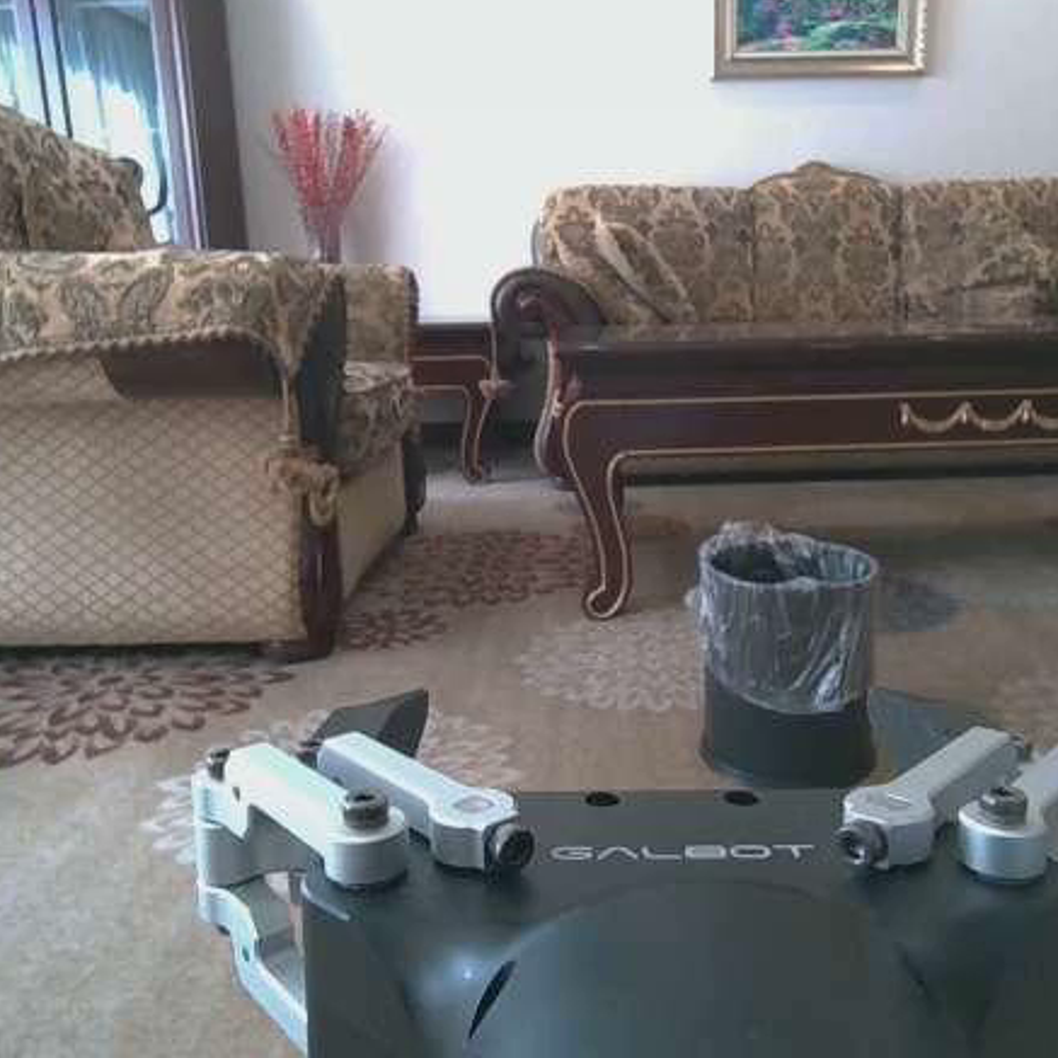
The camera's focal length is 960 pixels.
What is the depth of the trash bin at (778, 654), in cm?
113.5
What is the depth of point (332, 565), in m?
1.610
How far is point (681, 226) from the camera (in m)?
3.309
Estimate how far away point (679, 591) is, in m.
1.898
